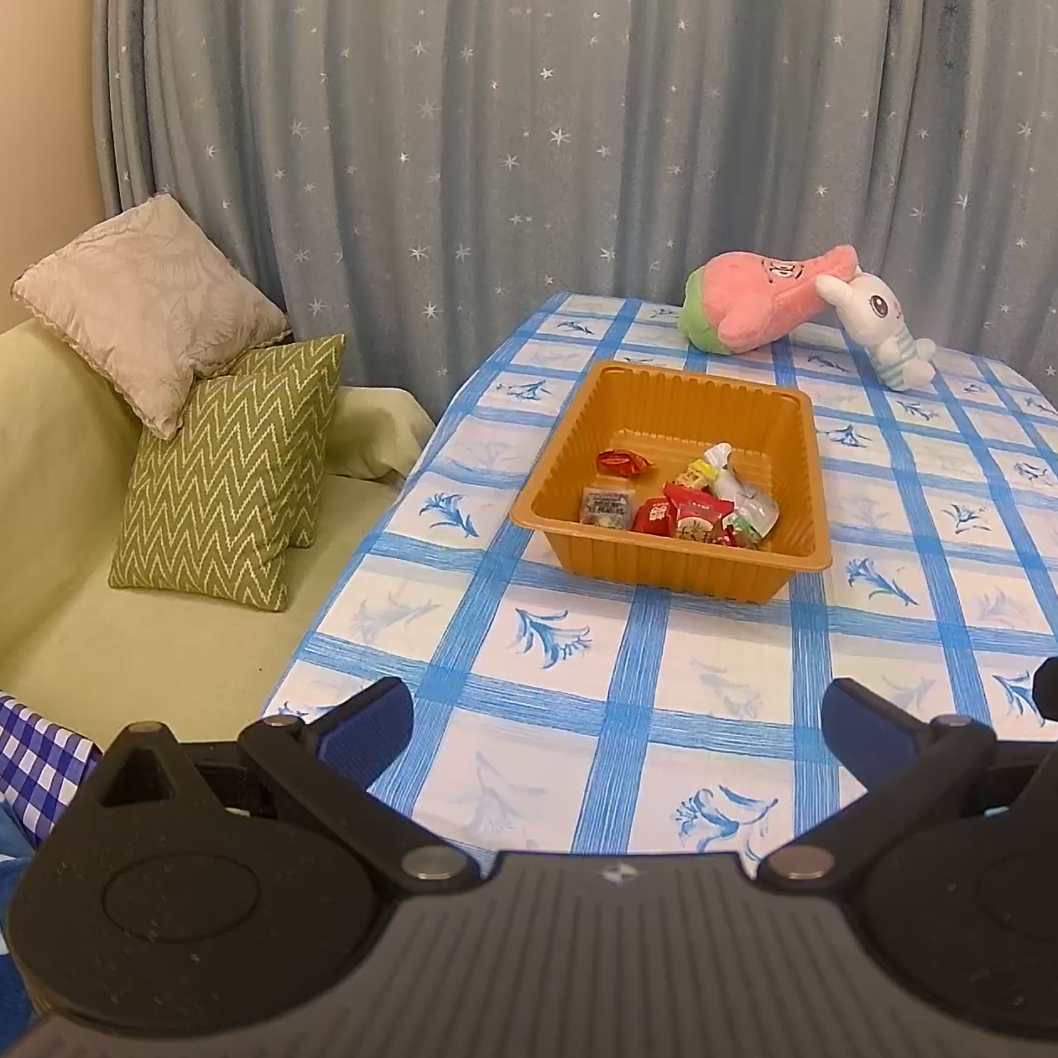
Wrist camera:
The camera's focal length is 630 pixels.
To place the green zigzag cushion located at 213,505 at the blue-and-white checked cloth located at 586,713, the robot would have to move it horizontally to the right in the image.
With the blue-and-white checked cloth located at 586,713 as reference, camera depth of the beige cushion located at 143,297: farther.
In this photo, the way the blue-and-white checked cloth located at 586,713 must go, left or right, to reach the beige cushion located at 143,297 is left.
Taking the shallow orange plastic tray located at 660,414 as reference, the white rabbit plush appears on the right side in the photo.
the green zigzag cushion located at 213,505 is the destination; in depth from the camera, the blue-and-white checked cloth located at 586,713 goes farther
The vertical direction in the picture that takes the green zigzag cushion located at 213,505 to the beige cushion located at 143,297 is up.
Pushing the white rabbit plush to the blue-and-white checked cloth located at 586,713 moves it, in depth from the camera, closer
